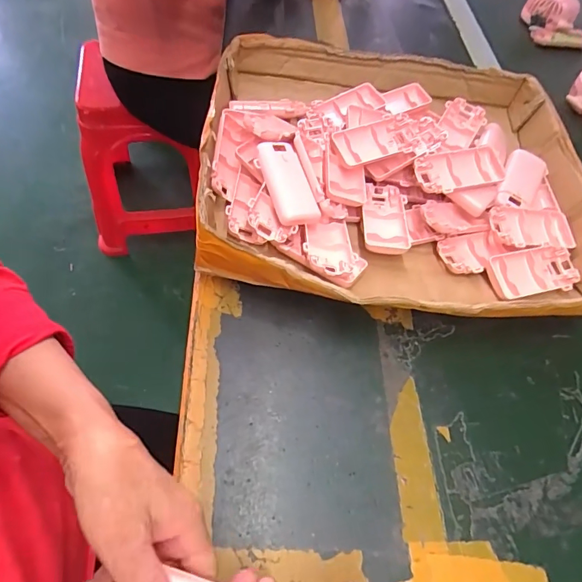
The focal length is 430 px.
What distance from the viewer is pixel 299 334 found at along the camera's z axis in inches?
15.85

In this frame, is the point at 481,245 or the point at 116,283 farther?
the point at 116,283

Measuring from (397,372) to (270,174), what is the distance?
0.736 feet

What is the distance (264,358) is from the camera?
0.386 meters

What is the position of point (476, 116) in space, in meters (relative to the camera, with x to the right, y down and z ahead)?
(0.226, -0.212, 0.516)

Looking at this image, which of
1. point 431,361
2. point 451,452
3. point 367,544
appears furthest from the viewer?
point 431,361

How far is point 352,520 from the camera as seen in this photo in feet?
1.077

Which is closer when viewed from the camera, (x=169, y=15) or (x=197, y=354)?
(x=197, y=354)

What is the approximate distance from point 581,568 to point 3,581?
39.6cm

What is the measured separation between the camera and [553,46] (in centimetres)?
70.5

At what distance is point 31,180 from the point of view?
4.420ft

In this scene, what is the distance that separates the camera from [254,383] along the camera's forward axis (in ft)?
1.219

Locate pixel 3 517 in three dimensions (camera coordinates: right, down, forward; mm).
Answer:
(-192, 151, 292)

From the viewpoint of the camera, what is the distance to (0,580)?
0.890ft

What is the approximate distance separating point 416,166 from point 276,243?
17.5 centimetres

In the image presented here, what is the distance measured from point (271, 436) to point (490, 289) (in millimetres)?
253

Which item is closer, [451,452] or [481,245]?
[451,452]

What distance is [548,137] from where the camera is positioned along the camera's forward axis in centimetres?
51.1

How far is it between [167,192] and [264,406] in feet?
3.525

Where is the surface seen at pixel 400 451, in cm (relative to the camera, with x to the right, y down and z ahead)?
(8.9, 13.0, 35.8)

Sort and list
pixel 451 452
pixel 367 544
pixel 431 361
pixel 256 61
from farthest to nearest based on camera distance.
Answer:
pixel 256 61, pixel 431 361, pixel 451 452, pixel 367 544

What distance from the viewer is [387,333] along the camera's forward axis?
0.410 m

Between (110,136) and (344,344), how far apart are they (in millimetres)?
786
